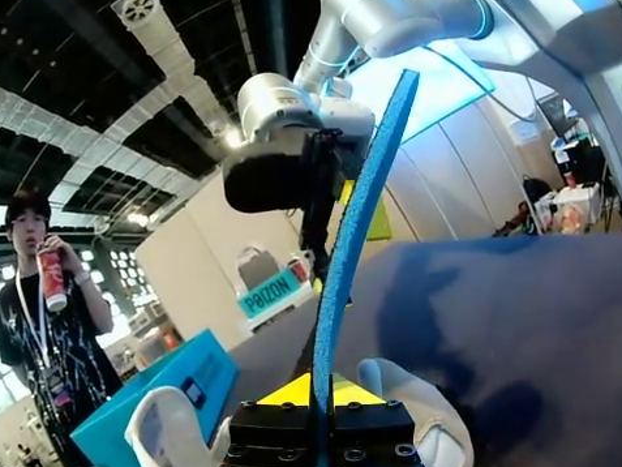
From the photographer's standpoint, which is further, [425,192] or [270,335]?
[425,192]

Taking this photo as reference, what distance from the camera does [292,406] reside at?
0.077 m

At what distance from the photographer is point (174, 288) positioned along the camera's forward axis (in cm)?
240.6

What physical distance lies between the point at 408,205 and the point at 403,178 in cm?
22.8

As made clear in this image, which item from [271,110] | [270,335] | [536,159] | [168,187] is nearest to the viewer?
[271,110]

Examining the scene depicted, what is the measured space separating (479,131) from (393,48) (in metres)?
2.407

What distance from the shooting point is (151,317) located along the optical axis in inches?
137.94

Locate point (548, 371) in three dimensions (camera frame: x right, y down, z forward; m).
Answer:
(0.189, 0.101, 0.136)

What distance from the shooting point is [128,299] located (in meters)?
5.776

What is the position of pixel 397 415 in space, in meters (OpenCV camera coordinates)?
(0.026, 0.055, 0.068)

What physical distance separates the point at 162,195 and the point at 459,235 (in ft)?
22.900

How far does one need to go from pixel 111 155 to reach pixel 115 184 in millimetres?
1324

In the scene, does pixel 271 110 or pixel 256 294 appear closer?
pixel 271 110

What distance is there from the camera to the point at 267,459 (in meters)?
0.057

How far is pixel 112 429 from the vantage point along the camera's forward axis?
280 millimetres

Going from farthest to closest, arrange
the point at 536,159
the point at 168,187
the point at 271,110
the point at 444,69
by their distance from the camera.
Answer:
the point at 168,187, the point at 536,159, the point at 444,69, the point at 271,110

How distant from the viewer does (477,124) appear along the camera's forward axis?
213.2 cm

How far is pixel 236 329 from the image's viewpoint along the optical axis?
236.6 cm

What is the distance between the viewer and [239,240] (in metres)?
2.334

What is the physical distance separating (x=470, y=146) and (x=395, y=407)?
2667 mm

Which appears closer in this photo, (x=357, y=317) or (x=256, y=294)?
(x=357, y=317)

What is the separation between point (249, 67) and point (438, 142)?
4.857 metres

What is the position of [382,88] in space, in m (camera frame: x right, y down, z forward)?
(0.491, -1.055, 1.732)
